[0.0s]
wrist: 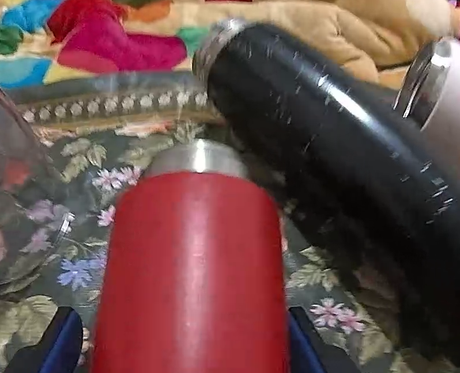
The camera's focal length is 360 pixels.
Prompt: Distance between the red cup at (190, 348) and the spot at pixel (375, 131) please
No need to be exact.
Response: 11 cm

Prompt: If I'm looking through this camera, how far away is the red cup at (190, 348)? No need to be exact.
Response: 7 cm

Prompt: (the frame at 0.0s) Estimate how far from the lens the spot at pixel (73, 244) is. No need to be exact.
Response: 14 cm

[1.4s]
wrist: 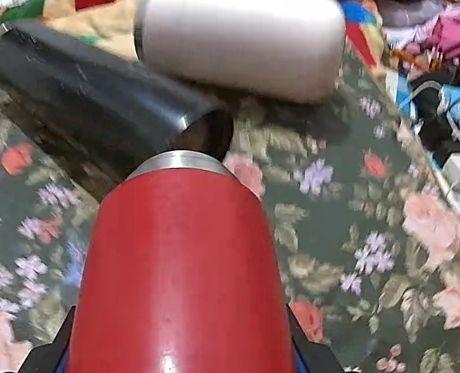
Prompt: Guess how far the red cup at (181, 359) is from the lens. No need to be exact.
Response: 6 cm

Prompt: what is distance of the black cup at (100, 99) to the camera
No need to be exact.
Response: 16 cm

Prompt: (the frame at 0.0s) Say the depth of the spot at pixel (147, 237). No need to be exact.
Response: 9 cm

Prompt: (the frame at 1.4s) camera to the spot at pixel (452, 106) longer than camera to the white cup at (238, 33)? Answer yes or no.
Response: yes

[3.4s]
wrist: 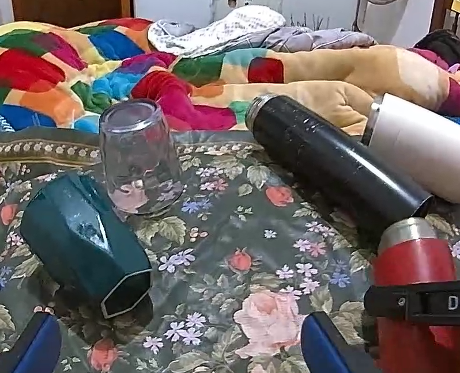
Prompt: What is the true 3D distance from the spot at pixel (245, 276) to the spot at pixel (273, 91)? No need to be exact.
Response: 52 cm

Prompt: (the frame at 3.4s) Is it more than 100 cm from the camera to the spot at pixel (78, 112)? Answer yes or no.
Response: no

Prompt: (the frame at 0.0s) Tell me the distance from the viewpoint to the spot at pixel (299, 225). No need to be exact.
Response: 17 cm

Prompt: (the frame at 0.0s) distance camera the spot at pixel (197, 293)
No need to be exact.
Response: 8 cm

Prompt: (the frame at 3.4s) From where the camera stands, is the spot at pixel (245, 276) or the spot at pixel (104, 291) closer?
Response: the spot at pixel (104, 291)

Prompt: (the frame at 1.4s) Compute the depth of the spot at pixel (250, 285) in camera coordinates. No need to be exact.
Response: 8 cm

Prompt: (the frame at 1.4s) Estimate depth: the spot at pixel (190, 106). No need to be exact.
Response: 15 cm

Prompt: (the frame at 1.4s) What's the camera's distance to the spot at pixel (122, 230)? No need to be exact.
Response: 9 cm

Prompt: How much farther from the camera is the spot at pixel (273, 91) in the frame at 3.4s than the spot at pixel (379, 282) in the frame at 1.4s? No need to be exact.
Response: 53 cm

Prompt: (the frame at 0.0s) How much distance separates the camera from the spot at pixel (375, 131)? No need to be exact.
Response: 13 cm

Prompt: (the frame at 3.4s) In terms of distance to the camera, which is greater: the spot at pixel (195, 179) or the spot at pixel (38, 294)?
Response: the spot at pixel (195, 179)

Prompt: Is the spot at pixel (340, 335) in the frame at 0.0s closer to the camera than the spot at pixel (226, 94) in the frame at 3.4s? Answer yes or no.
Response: yes

